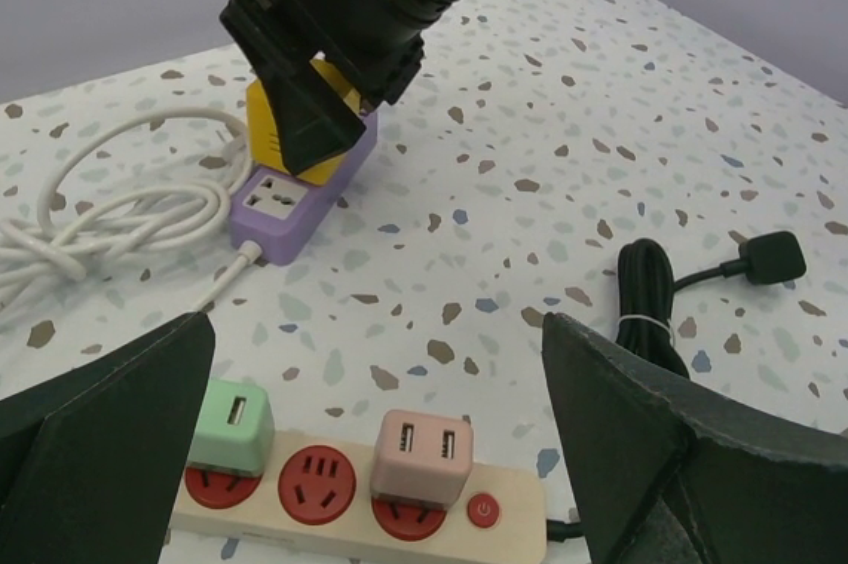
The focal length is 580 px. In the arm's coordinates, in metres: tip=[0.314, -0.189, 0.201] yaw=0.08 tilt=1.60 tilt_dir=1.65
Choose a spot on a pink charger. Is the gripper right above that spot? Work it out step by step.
Pink charger: at (422, 463)
Going straight down, the gripper lands at: (358, 523)
Offset right in the picture ≈ 0.025 m
Offset up in the picture ≈ 0.009 m
Picture right, in the arm's axes = (cos(yaw), sin(yaw)) = (cos(0.08), sin(0.08)) = (0.997, 0.080)
Picture up, in the arm's axes = (-sin(yaw), cos(yaw)) = (-0.080, 0.997)
Move = offset right * picture right + offset up * picture up = 0.025 * (0.997, 0.080) + 0.009 * (-0.080, 0.997) = (0.024, 0.011) m
New position = tip + move = (0.314, -0.189) + (0.024, 0.011) = (0.338, -0.178) m
Distance to move = sqrt(0.024^2 + 0.011^2) = 0.026 m
Lined up (within 0.02 m)? 0.026 >= 0.02, so no
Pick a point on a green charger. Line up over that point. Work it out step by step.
Green charger: at (235, 432)
Going straight down, the gripper lands at: (358, 523)
Offset right in the picture ≈ -0.053 m
Offset up in the picture ≈ 0.018 m
Picture right, in the arm's axes = (cos(yaw), sin(yaw)) = (cos(0.08), sin(0.08)) = (0.997, 0.080)
Picture up, in the arm's axes = (-sin(yaw), cos(yaw)) = (-0.080, 0.997)
Move = offset right * picture right + offset up * picture up = -0.053 * (0.997, 0.080) + 0.018 * (-0.080, 0.997) = (-0.054, 0.014) m
New position = tip + move = (0.314, -0.189) + (-0.054, 0.014) = (0.260, -0.175) m
Distance to move = sqrt((-0.054)^2 + 0.014^2) = 0.056 m
Lined up already (within 0.02 m)? 0.056 >= 0.02, so no
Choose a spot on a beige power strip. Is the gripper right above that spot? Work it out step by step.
Beige power strip: at (502, 552)
Going straight down, the gripper lands at: (358, 523)
Offset right in the picture ≈ 0.067 m
Offset up in the picture ≈ -0.011 m
Picture right, in the arm's axes = (cos(yaw), sin(yaw)) = (cos(0.08), sin(0.08)) = (0.997, 0.080)
Picture up, in the arm's axes = (-sin(yaw), cos(yaw)) = (-0.080, 0.997)
Move = offset right * picture right + offset up * picture up = 0.067 * (0.997, 0.080) + (-0.011) * (-0.080, 0.997) = (0.068, -0.006) m
New position = tip + move = (0.314, -0.189) + (0.068, -0.006) = (0.382, -0.195) m
Distance to move = sqrt(0.068^2 + (-0.006)^2) = 0.068 m
Lined up (within 0.02 m)? 0.068 >= 0.02, so no
